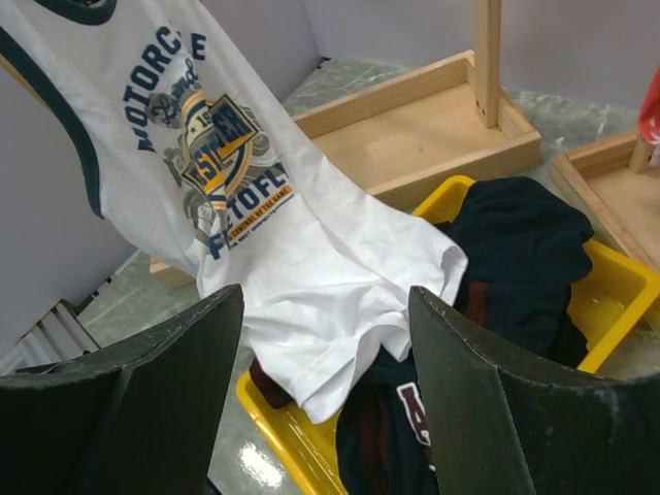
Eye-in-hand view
Q1. Is the surface at (590,278) further away from the camera than the surface at (13,397)?
A1. Yes

Q2. Find which of the surface at (586,27) and the surface at (98,126) lies farther from the camera.
A2. The surface at (586,27)

Q3. How far off is the surface at (119,378) from whoever took this picture, in centimetres?
A3. About 6.8 centimeters

Q4. If you stretched a string from the surface at (17,409) straight to the surface at (586,27), how long would it be, in centimetres?
A4. About 68.3 centimeters

Q5. Out of the surface at (17,409) and the surface at (634,271), which one is the farther away?
A5. The surface at (634,271)

Q6. Measure the straight-line distance from the surface at (119,378) to the surface at (634,271). (Unit: centimetres)
A6. About 44.6 centimeters

Q7. Distance from the surface at (13,397) to the surface at (590,278), in centimetres?
A7. About 49.1 centimeters

